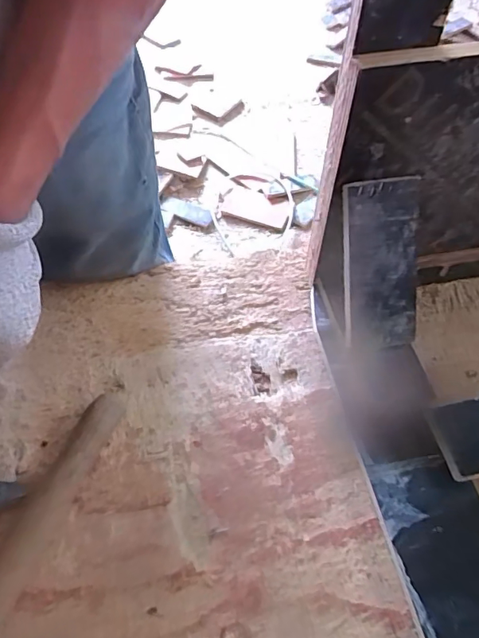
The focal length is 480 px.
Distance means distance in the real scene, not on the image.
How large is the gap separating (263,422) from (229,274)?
18.3 centimetres

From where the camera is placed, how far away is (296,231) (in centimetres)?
147.6

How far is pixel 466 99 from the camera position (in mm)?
358

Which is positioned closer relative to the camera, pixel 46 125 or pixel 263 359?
pixel 46 125

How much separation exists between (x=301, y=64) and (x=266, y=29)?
0.351 metres

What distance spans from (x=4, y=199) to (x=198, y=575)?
0.293 m

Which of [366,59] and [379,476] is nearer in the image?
[366,59]

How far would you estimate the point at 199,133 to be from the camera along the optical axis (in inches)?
72.15

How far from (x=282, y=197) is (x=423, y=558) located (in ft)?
4.403

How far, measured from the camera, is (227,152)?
177.1 cm

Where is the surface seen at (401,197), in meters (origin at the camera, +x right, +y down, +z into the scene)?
(0.135, -0.101, 0.404)

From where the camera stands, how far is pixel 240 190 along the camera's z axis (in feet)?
5.337

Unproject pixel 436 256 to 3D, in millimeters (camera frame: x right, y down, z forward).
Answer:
(207, -66, 509)

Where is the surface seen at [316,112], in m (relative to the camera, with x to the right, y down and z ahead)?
(0.296, -0.795, 1.867)

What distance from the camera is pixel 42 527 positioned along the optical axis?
1.203 ft

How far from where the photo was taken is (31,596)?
354mm

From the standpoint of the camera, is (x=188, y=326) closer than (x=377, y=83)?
No

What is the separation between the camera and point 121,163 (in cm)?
42.6

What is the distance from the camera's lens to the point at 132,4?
0.261 metres

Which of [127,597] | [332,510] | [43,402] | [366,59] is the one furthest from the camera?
[43,402]

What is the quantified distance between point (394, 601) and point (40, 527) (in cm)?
26.8

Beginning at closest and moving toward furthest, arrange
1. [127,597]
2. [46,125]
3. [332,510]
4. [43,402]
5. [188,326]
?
[46,125], [127,597], [332,510], [43,402], [188,326]

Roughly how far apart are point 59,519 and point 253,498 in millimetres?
154
